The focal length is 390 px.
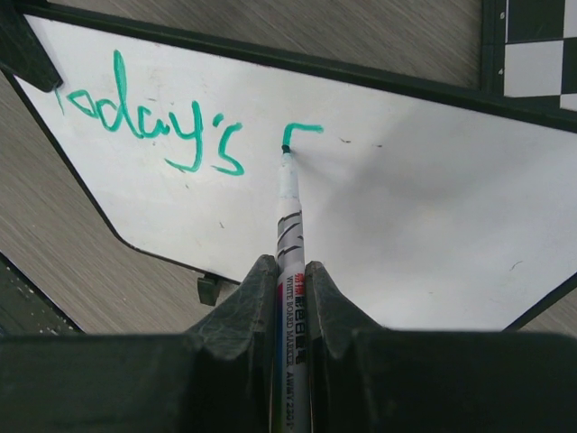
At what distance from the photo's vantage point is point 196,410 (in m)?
0.043

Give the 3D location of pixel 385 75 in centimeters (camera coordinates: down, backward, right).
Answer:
(-4.9, -13.5, 3.4)

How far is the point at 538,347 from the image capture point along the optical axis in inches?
1.31

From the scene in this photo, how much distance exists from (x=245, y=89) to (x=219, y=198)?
8.3 cm

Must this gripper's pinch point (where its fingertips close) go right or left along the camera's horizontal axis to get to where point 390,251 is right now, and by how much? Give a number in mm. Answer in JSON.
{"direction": "right", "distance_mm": 54}

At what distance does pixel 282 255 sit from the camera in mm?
133

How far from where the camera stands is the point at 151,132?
0.197 m

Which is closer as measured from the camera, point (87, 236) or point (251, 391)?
point (251, 391)

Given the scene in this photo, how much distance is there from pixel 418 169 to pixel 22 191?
0.381m

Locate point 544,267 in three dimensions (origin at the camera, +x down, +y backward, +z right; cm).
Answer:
(2.4, -18.0, 12.2)

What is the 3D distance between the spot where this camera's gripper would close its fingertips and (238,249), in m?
0.126

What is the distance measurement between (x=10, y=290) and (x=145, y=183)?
0.866ft

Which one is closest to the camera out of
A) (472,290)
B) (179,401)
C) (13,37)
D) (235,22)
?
(179,401)

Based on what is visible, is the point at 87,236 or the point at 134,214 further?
the point at 87,236

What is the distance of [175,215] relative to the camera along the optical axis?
261 millimetres

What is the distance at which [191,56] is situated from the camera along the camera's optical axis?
0.500 ft

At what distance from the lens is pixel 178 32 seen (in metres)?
0.150

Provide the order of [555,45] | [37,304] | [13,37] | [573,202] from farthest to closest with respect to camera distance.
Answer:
1. [37,304]
2. [555,45]
3. [13,37]
4. [573,202]

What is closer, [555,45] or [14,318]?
[555,45]

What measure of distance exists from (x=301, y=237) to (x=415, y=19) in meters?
0.239

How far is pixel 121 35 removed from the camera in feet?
0.510

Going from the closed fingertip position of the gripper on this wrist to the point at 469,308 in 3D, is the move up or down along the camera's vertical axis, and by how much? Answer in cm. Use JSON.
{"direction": "down", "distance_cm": 3.5}

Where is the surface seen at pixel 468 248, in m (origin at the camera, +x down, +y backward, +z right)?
(0.016, -0.187, 0.088)

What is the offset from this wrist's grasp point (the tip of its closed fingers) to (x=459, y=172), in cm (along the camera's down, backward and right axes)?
(-3.7, -0.4, 6.6)

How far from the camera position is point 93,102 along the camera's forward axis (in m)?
0.193

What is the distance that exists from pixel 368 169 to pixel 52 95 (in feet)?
0.535

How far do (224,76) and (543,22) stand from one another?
235 millimetres
